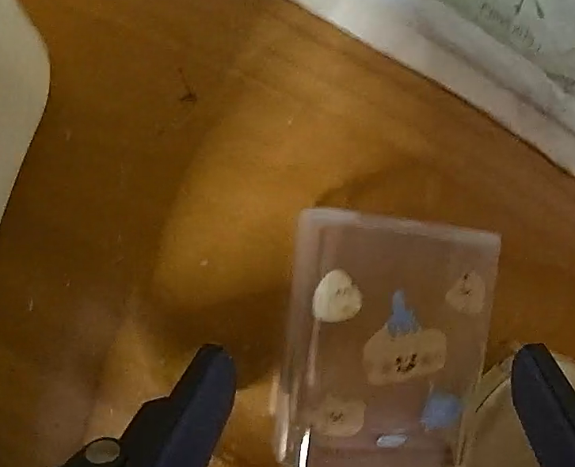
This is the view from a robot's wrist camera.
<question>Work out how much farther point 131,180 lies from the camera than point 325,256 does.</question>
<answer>2.1 cm</answer>
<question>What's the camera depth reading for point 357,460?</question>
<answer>10.2 cm</answer>
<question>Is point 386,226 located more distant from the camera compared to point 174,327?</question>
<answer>no</answer>
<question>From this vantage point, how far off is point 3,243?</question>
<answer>11.8 cm</answer>
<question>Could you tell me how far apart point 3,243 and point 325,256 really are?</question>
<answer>8.8 cm</answer>
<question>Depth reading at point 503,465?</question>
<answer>12.0 cm</answer>
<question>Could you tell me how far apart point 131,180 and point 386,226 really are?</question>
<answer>6.6 cm</answer>
